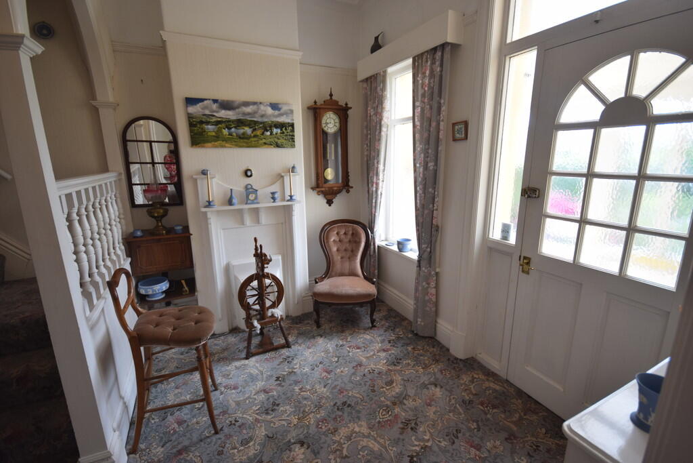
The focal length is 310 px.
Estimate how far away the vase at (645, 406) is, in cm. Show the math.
Endpoints: (651, 373), (637, 427)
Actual size ≈ 14.8 cm
Size in pixels = sqrt((651 - 637)^2 + (427 - 373)^2) = 56 px
Distance from the camera = focal length * actual size / size in pixels = 310 * 14.8 / 56 = 81.9 cm
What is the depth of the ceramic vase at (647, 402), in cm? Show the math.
Endpoints: (651, 373), (637, 427)
Actual size ≈ 14.8 cm
Size in pixels = sqrt((651 - 637)^2 + (427 - 373)^2) = 56 px
Distance from the camera = focal length * actual size / size in pixels = 310 * 14.8 / 56 = 81.9 cm
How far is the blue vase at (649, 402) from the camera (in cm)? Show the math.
Endpoints: (651, 373), (637, 427)
Actual size ≈ 14.8 cm
Size in pixels = sqrt((651 - 637)^2 + (427 - 373)^2) = 56 px
Distance from the camera = focal length * actual size / size in pixels = 310 * 14.8 / 56 = 81.9 cm
